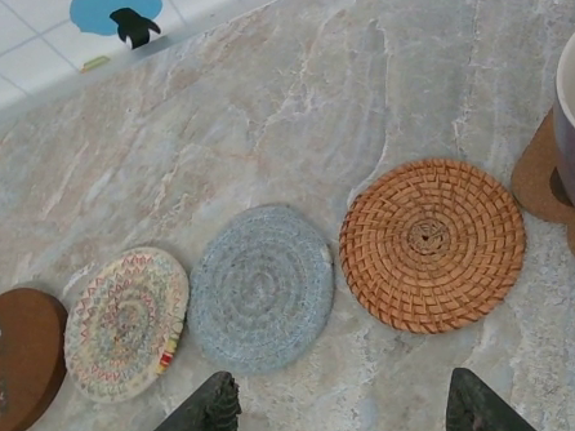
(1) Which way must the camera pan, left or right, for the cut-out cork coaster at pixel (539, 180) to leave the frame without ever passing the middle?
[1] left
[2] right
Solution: 1
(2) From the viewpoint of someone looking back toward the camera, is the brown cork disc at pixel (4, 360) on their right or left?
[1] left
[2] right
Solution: 2
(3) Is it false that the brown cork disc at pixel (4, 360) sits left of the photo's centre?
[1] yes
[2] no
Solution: 2
